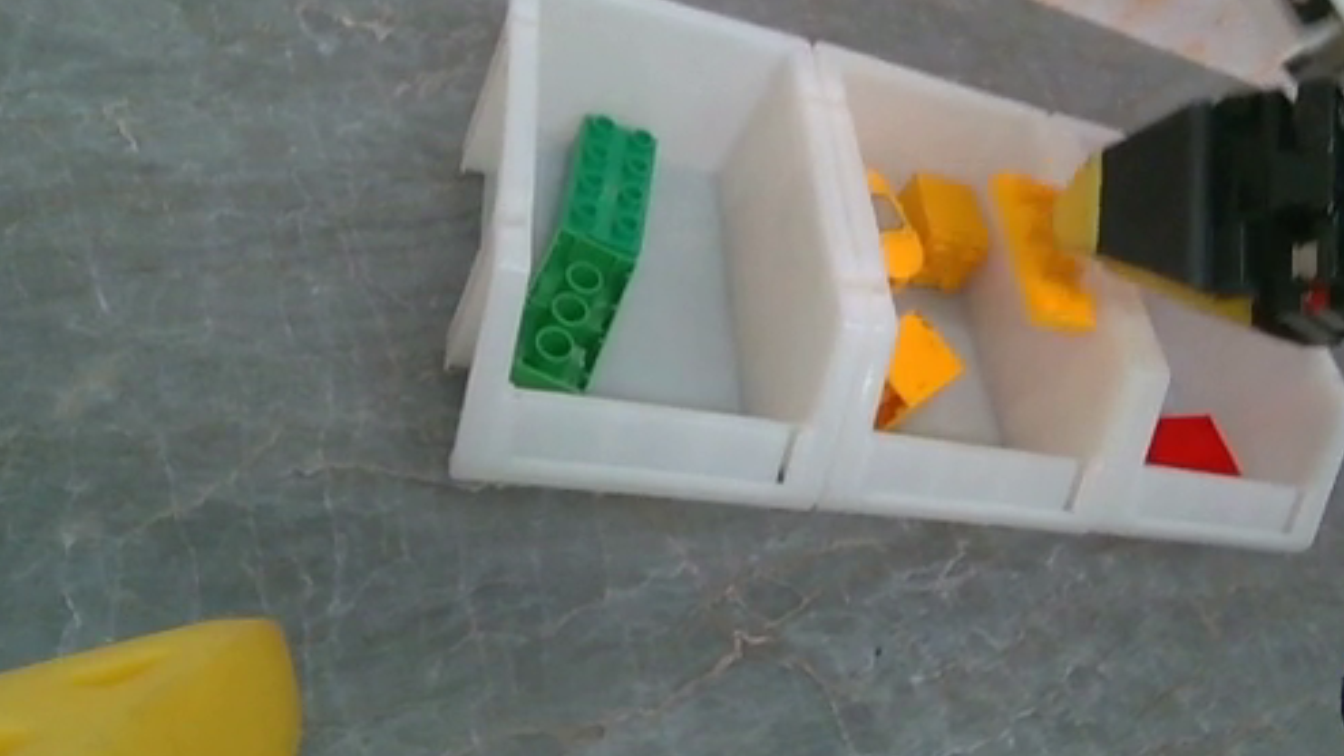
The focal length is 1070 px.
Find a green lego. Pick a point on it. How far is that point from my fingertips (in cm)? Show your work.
Where the fingertips would meet: at (813, 670), depth ≈ 9.4 cm
Green lego: at (580, 278), depth ≈ 38.4 cm
Forward = object depth - fingertip depth = 38.4 - 9.4 = 29.0 cm
Right of the fingertips ≈ -8.0 cm
Down from the fingertips ≈ -3.3 cm
Distance = sqrt(forward^2 + right^2 + down^2) = sqrt(29.0^2 + (-8.0)^2 + (-3.3)^2) = 30.3 cm
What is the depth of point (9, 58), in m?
0.356
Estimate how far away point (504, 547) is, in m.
0.332
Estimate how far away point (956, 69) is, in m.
0.629
